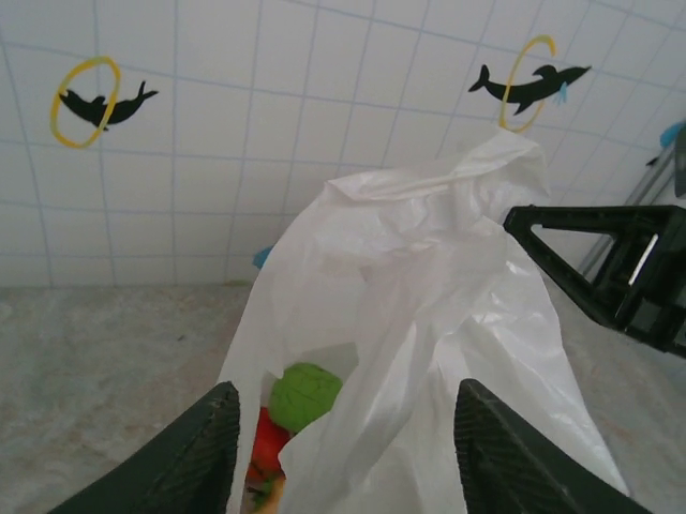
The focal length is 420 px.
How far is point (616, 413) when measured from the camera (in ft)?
1.91

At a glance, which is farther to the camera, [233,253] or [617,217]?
[233,253]

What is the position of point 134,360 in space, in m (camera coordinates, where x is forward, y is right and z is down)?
(0.478, -0.237, 0.116)

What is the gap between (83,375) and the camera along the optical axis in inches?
17.71

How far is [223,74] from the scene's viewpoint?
452 mm

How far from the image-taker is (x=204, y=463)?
7.5 centimetres

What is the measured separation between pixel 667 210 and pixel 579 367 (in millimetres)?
521

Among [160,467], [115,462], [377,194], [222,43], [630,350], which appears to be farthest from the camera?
[630,350]

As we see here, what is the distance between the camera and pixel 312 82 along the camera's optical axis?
0.48 meters

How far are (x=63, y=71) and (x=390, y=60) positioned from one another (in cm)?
34.5

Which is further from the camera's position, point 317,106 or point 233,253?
point 233,253

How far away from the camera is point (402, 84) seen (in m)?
0.51

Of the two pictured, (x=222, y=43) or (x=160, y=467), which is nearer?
(x=160, y=467)

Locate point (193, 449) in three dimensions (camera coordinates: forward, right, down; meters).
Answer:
(0.069, -0.025, 0.032)

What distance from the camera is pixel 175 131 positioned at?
1.557 ft

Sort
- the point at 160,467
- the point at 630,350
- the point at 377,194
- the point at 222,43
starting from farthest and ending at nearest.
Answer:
the point at 630,350 → the point at 222,43 → the point at 377,194 → the point at 160,467

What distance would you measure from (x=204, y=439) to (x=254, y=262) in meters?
0.56

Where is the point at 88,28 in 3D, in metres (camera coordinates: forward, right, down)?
(0.393, -0.240, -0.218)

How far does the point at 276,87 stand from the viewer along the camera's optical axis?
47.5 cm

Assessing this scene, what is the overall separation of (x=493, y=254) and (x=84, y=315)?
49.2 centimetres

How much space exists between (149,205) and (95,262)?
0.12 m

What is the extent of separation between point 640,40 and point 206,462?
733 mm

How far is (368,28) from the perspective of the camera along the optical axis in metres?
0.46
